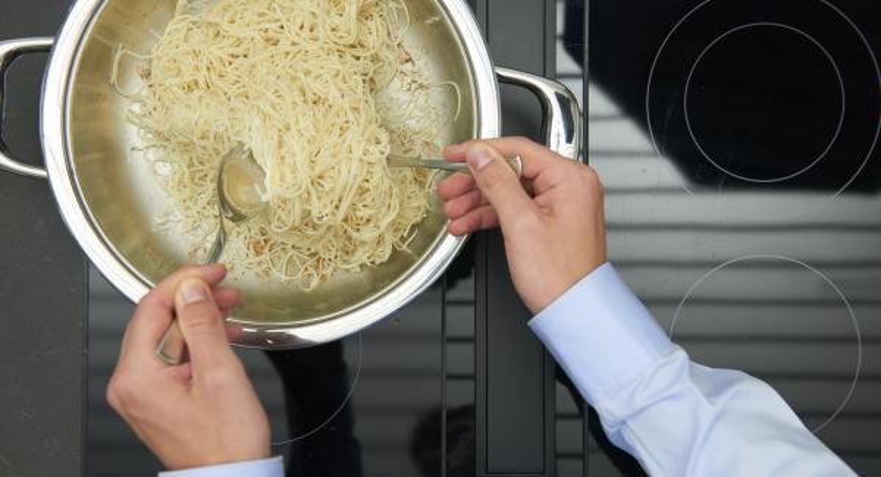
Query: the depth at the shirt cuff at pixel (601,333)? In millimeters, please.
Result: approximately 880 mm
